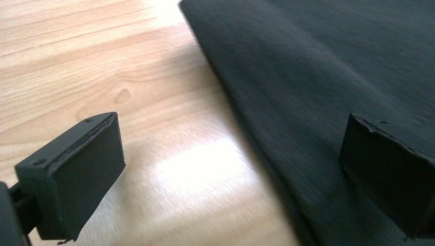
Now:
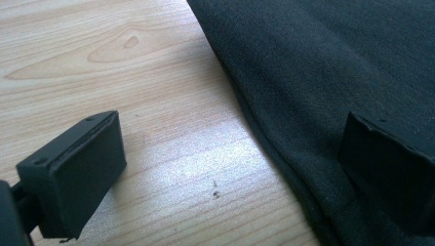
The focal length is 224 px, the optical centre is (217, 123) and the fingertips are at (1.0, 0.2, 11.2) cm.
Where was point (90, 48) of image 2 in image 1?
[79, 105]
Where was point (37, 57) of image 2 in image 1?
[20, 118]
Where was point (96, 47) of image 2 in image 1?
[85, 103]
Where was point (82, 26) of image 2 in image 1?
[69, 78]
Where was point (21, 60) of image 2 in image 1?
[2, 122]
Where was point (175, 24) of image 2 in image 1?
[168, 73]
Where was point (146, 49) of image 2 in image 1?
[138, 104]
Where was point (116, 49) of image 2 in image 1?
[106, 105]
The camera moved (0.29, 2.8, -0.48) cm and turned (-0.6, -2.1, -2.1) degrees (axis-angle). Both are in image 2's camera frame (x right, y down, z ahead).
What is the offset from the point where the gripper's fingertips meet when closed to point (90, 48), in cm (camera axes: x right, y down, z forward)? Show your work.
In image 1: (79, 105)
Lens distortion: small
Without the rotation = (79, 105) rotated by (0.6, 2.1, 2.1) degrees = (91, 98)
Disparity in y = 98 − 48 = 50 px
Pixels from centre = 98 − 123 = -25 px
Depth = (focal length × move down − pixels from centre × move ahead) / disparity = (224 × 2.8 − (-25) × (-0.48)) / 50 = (627.2 − 12) / 50 = 615.2 / 50 = 12.3 cm
Right of the camera ≈ -7.1 cm
Down from the camera ≈ -4.2 cm
Offset = (right, down, depth) − fingertips = (-7.1, -4.2, 12.3) − (1.0, 0.2, 11.2) = (-8.1, -4.4, 1.1) cm
Is that point where the fingertips would close? no
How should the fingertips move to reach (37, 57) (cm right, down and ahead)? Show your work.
In image 1: (20, 118)
Lens distortion: small
Without the rotation = (20, 118) rotated by (0.6, 2.1, 2.1) degrees = (34, 109)
Disparity in y = 109 − 57 = 52 px
Pixels from centre = 109 − 123 = -14 px
Depth = (focal length × move down − pixels from centre × move ahead) / disparity = (224 × 2.8 − (-14) × (-0.48)) / 52 = (627.2 − 6.72) / 52 = 620.48 / 52 = 11.9 cm
Right of the camera = (x − centre x) × depth / focal length = (37 − 217) × 11.9 / 224 = -9.6 cm
Down from the camera = (y − centre y) × depth / focal length = (57 − 123) × 11.9 / 224 = -3.5 cm
Offset = (right, down, depth) − fingertips = (-9.6, -3.5, 11.9) − (1.0, 0.2, 11.2) = (-10.6, -3.7, 0.7) cm
Is that point where the fingertips would close? no
